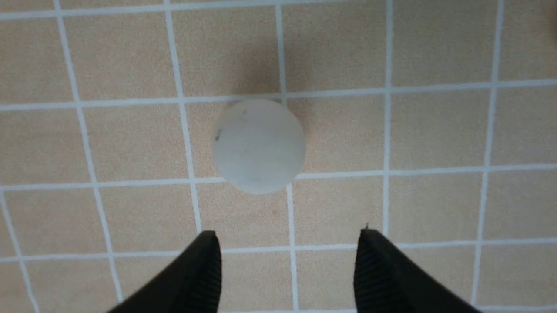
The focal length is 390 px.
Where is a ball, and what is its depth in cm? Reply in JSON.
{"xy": [259, 146], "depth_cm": 15.6}
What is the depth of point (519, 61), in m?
0.179
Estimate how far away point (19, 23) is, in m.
0.176
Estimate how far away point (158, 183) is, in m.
0.197
